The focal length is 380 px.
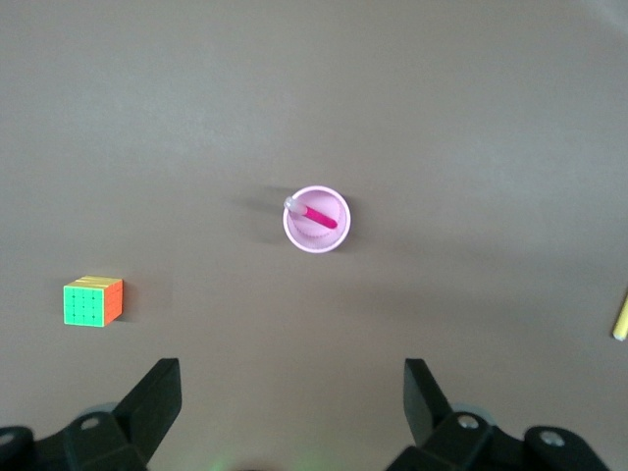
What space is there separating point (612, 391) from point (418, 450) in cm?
80.1

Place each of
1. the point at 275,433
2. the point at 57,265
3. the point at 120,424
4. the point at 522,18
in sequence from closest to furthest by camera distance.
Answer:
the point at 120,424
the point at 522,18
the point at 57,265
the point at 275,433

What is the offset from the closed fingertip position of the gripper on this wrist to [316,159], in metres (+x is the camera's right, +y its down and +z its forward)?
(0.010, -0.187, 0.426)

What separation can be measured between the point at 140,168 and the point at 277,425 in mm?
488

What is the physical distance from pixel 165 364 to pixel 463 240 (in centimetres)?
56.1

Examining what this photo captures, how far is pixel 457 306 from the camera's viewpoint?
636 mm

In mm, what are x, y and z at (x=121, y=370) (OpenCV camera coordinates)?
(-332, 222, 641)

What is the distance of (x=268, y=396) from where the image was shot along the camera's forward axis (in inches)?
25.80

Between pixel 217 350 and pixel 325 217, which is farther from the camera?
pixel 217 350

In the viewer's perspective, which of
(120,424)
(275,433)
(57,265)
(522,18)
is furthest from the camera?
(275,433)

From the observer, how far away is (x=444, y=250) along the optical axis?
24.40 inches

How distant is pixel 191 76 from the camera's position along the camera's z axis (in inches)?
22.22

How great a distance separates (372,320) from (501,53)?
0.46 m

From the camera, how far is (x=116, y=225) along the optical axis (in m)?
0.60

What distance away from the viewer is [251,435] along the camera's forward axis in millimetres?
667

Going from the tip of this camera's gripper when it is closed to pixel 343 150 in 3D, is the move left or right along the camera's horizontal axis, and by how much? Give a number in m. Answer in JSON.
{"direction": "right", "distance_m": 0.052}

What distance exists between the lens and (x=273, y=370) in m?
0.65

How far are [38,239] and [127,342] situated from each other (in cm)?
21.6

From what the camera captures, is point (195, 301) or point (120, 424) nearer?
point (120, 424)

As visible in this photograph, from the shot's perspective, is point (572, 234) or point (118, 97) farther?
point (572, 234)

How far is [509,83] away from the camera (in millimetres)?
577

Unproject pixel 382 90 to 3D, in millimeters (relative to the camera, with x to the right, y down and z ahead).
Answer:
(99, -226, 575)

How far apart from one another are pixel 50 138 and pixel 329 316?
514 millimetres

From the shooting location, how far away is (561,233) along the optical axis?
620 mm

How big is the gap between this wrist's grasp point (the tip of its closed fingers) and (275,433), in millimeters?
579

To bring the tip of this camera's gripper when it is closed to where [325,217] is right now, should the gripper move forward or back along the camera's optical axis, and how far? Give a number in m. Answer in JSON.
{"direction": "forward", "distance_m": 0.399}

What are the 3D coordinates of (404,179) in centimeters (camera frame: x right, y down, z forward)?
(13.9, -9.5, 59.9)
